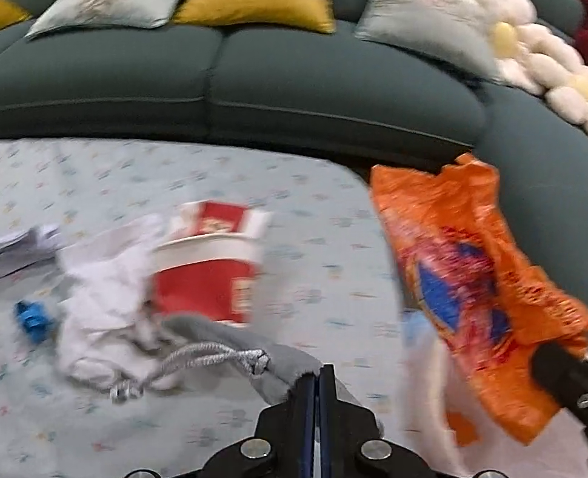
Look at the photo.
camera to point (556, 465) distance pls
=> Roughly 28.6 centimetres
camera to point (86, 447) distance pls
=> Roughly 22.1 centimetres
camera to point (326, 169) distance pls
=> Roughly 47.9 centimetres
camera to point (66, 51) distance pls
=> Roughly 73.0 centimetres
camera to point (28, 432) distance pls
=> Roughly 21.4 centimetres
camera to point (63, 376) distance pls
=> Roughly 25.3 centimetres
